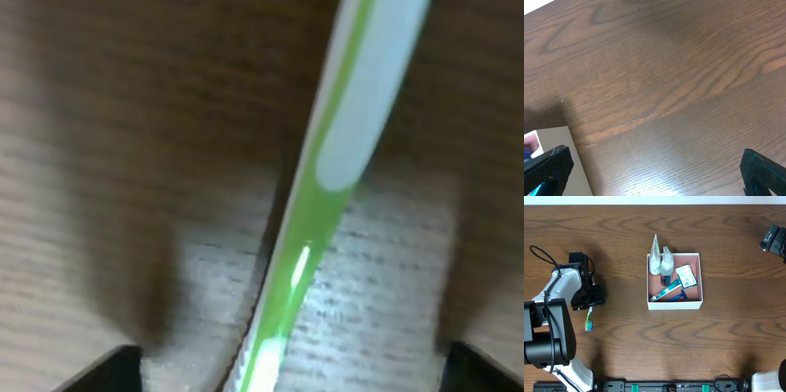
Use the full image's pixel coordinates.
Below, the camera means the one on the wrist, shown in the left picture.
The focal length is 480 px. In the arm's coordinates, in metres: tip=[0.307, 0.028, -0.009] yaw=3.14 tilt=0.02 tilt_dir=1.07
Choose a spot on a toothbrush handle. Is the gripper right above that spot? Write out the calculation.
Toothbrush handle: at (332, 170)
Spot straight below the gripper: (276, 367)
Gap right in the image ≈ 0.008 m
Gap up in the image ≈ 0.045 m
Image right, in the arm's axes = (cos(yaw), sin(yaw)) = (cos(3.14), sin(3.14)) = (-1.000, 0.002)
Image up, in the arm's axes = (-sin(yaw), cos(yaw)) = (-0.002, -1.000)
Move = gap right · image right + gap up · image up = 0.008 · (-1.000, 0.002) + 0.045 · (-0.002, -1.000) = (-0.008, -0.045) m
Target = tip + move = (0.307, 0.028) + (-0.008, -0.045) = (0.299, -0.017) m
Distance to move = √((-0.008)² + (-0.045)²) = 0.046 m
Lined up (within 0.02 m)? 0.046 ≥ 0.02, so no
